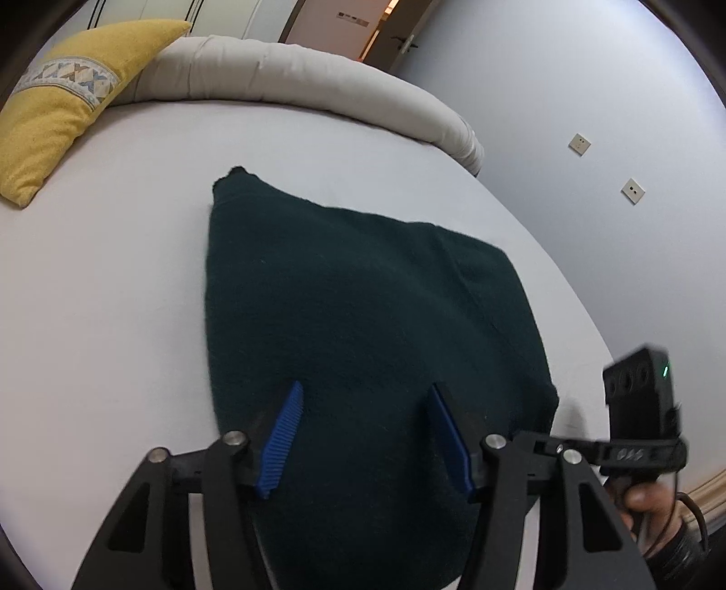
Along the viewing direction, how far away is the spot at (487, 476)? 6.3 cm
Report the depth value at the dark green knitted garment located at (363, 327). 12.2 cm
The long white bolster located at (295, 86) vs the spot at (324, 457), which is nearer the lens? the spot at (324, 457)
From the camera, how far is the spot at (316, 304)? 12.5 cm
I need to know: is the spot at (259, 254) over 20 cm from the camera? no
